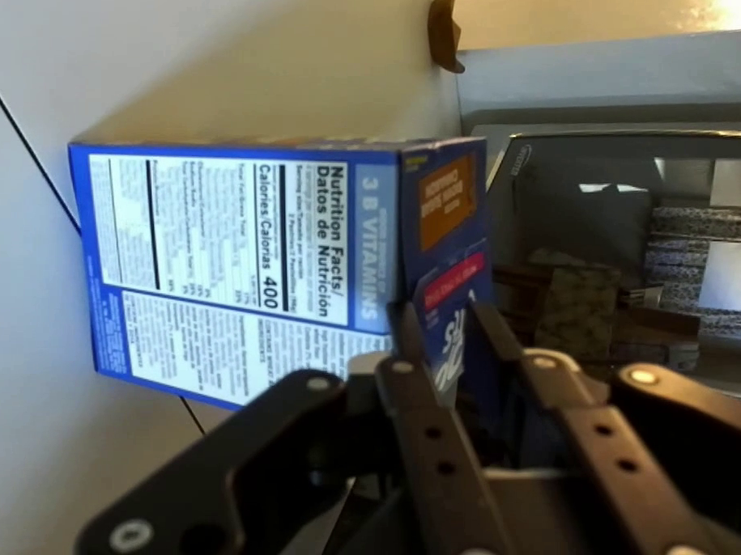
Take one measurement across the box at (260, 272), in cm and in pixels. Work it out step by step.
Actual size ≈ 15.4 cm
Edges: (87, 276), (489, 268)
Size in the image = √((489 - 87)² + (276 - 268)²) = 402 px
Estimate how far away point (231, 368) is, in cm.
21.2
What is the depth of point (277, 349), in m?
0.200
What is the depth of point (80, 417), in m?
0.246
